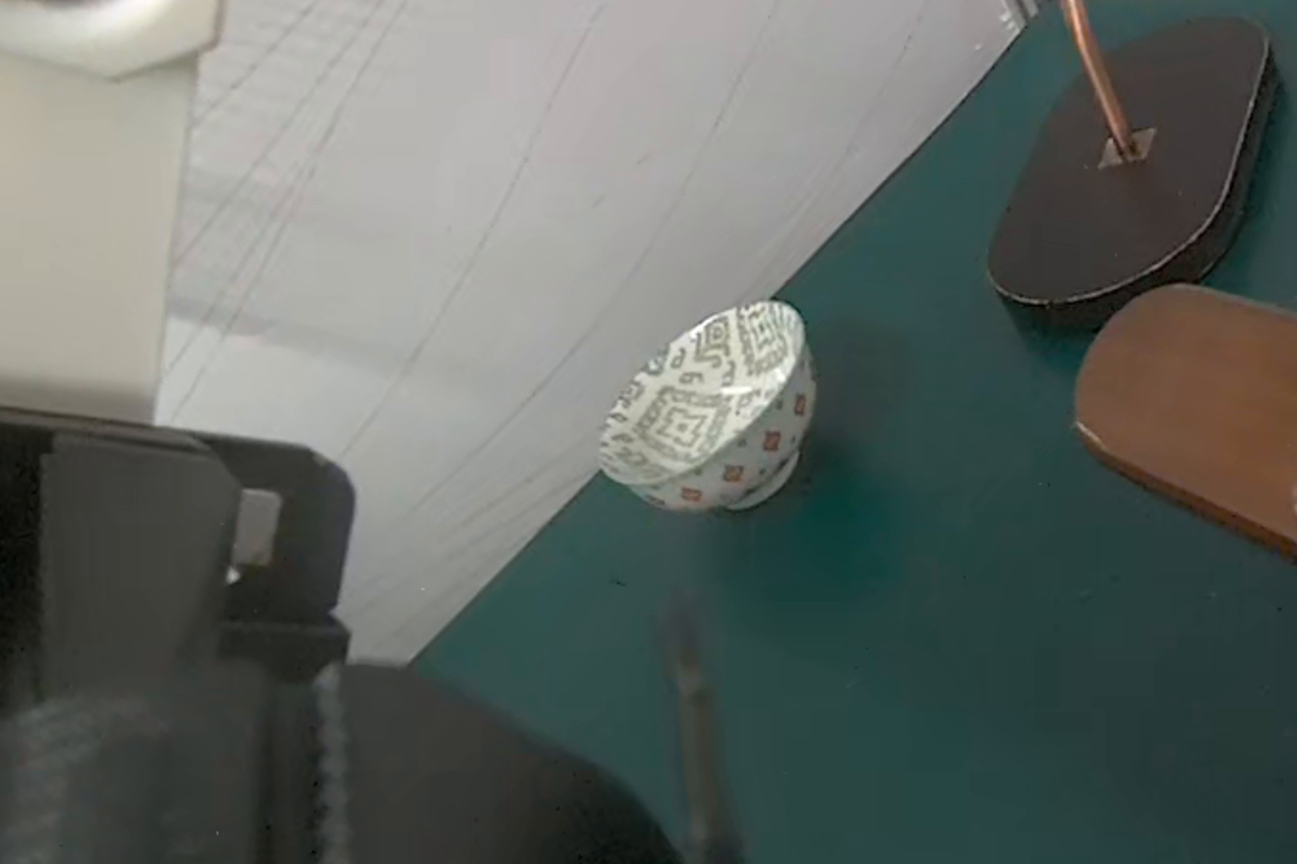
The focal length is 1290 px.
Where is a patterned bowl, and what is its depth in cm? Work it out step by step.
Pixel: (721, 374)
Endpoints: (658, 507), (790, 309)
Size in the image = √((790 - 658)² + (507 - 309)²) = 238 px
Actual size ≈ 11.7 cm
Distance = focal length · actual size / size in the image = 1290 · 11.7 / 238 = 63.4 cm
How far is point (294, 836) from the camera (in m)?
0.071
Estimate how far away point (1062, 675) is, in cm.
45.9
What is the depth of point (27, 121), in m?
0.138
